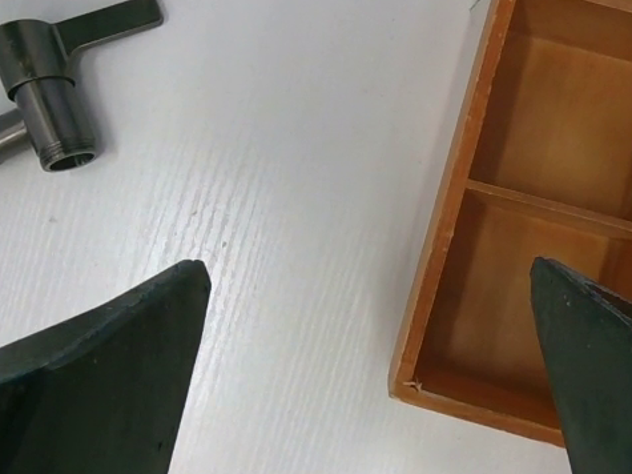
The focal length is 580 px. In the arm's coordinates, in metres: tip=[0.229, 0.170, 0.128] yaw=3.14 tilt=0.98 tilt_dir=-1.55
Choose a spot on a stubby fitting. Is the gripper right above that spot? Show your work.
Stubby fitting: pixel (32, 44)
Where the gripper would land: (380, 264)
Error right in the image ~ -0.155 m
Error up in the image ~ 0.098 m
Image right, in the arm's axes = (cos(yaw), sin(yaw)) = (cos(3.14), sin(3.14)) = (-1.000, 0.002)
Image up, in the arm's axes = (-sin(yaw), cos(yaw)) = (-0.002, -1.000)
Move = error right * image right + error up * image up = -0.155 * (-1.000, 0.002) + 0.098 * (-0.002, -1.000) = (0.155, -0.098) m
New position = tip + move = (0.229, 0.170) + (0.155, -0.098) = (0.384, 0.072) m
Length of the move = sqrt(0.155**2 + (-0.098)**2) = 0.183 m
Lined up (within 0.02 m)? 0.183 >= 0.02, so no
